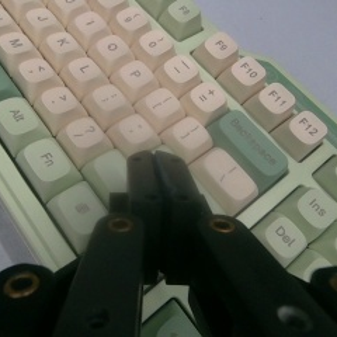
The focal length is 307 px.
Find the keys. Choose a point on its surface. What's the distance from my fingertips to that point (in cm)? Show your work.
Where the fingertips would meet: at (151, 186), depth ≈ 11.2 cm
Keys: at (139, 132), depth ≈ 12.7 cm
Ahead = object depth - fingertip depth = 12.7 - 11.2 = 1.5 cm
Right of the fingertips ≈ -0.4 cm
Down from the fingertips ≈ -2.1 cm
Straight-line distance = √(ahead² + right² + down²) = √(1.5² + (-0.4)² + (-2.1)²) = 2.6 cm
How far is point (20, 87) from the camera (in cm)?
13.4
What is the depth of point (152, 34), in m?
0.150
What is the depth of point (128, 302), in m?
0.052
